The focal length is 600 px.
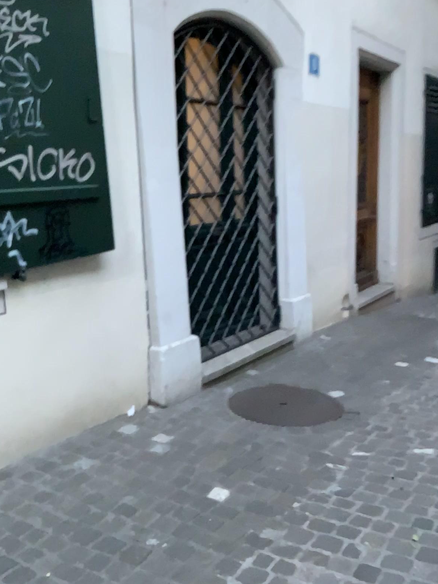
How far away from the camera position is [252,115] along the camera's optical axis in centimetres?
471

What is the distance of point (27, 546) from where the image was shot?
2258 mm

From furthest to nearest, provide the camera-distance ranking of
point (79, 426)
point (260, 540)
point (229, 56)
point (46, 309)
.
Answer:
point (229, 56), point (79, 426), point (46, 309), point (260, 540)

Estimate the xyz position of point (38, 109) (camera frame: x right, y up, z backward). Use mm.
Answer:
(-840, 848, -2766)

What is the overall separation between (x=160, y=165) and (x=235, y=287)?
53.7 inches

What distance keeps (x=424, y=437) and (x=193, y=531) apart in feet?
4.89

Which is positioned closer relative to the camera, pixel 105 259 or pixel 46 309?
pixel 46 309

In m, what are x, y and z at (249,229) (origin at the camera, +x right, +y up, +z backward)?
(0.24, 0.50, -4.71)

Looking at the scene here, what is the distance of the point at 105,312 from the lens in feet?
11.0

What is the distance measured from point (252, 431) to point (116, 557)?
127cm

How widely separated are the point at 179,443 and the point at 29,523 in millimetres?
933

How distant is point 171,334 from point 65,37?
1.78m

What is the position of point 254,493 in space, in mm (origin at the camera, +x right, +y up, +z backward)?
(158, -880, -2638)

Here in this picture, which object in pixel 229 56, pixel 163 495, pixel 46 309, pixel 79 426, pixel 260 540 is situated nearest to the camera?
pixel 260 540

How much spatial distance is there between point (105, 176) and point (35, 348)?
966 mm

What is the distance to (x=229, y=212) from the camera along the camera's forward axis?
4.60 metres

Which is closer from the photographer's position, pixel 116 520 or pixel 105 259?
pixel 116 520

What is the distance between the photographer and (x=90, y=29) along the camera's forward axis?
9.77ft

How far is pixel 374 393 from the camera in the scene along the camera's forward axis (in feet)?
12.9

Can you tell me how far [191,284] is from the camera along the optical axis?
4.15 meters

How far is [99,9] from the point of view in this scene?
10.1 feet

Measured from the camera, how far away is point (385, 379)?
13.9ft

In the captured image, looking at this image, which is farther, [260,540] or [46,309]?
[46,309]
